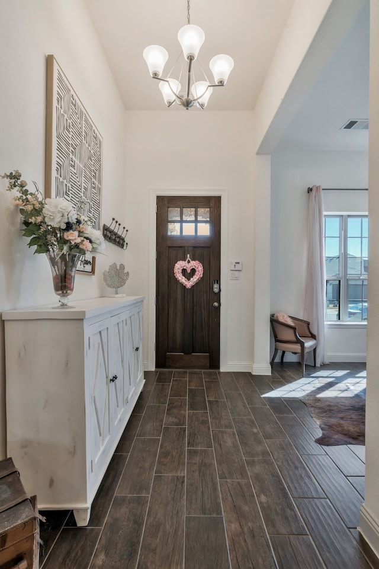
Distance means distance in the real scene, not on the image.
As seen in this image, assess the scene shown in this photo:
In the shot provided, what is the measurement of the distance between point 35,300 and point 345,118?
4.00 meters

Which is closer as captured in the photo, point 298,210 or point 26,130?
point 26,130

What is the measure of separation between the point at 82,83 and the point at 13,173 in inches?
57.5

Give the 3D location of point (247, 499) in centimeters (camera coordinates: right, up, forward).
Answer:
(31, -116, 150)

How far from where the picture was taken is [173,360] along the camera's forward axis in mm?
3758

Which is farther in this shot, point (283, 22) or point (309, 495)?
point (283, 22)

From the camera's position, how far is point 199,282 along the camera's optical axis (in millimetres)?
3738

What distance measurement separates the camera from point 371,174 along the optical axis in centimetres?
129

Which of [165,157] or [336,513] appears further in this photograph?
[165,157]

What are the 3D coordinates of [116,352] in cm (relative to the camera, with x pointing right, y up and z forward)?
(-51, -48, 197)

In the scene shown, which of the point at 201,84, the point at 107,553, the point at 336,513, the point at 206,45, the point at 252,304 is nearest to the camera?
the point at 107,553

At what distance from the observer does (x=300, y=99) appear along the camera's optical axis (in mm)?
2459

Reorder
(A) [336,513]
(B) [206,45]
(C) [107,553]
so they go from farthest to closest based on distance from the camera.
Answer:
(B) [206,45] → (A) [336,513] → (C) [107,553]

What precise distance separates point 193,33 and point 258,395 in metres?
3.07

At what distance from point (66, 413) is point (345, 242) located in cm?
452

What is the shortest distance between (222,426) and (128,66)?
3.65 metres

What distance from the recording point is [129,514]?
140 cm

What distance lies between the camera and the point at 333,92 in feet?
9.79

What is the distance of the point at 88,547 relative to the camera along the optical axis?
1.22 metres

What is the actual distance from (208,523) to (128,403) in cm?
111

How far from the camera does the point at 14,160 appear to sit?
1.36m

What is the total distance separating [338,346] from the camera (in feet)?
14.1

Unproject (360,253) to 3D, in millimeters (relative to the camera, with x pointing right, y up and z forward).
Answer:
(2696, 489, 4387)
